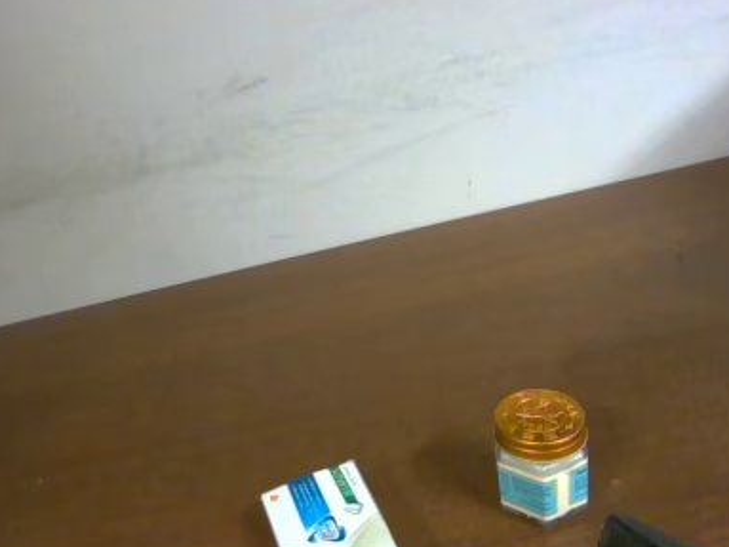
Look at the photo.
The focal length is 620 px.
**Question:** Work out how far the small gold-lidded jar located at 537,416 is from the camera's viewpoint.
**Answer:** Looks like 27.7 centimeters.

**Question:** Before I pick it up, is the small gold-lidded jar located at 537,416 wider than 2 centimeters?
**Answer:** yes

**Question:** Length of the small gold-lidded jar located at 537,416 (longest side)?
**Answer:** Approximately 6.1 centimeters.

